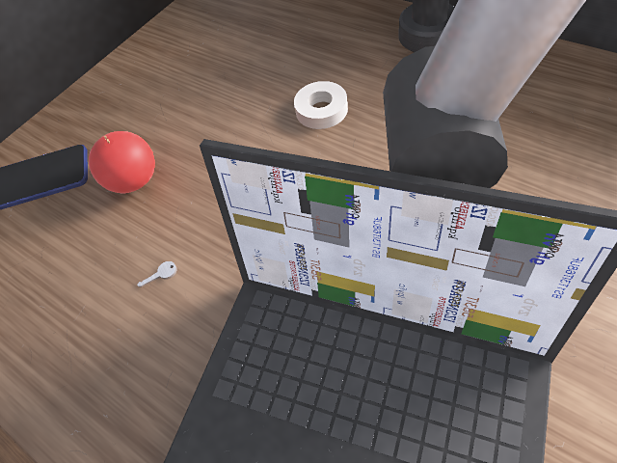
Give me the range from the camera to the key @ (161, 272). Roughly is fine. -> The key @ (161, 272) sits 21 inches from the camera.
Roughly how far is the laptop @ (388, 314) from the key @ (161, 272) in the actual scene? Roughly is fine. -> The straight-line distance between the laptop @ (388, 314) and the key @ (161, 272) is 10 inches.
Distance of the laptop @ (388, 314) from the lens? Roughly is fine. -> Measured from the camera, the laptop @ (388, 314) is 18 inches away.
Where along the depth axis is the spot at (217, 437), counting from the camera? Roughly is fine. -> The spot at (217, 437) appears at a camera distance of 17 inches.
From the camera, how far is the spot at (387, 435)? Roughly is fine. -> The distance between the camera and the spot at (387, 435) comes out to 16 inches.
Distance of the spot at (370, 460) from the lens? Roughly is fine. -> From the viewpoint of this photo, the spot at (370, 460) is 16 inches away.
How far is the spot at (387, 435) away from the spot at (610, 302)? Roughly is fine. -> A string stretched from the spot at (387, 435) to the spot at (610, 302) would measure 10 inches.
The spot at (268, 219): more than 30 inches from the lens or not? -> no
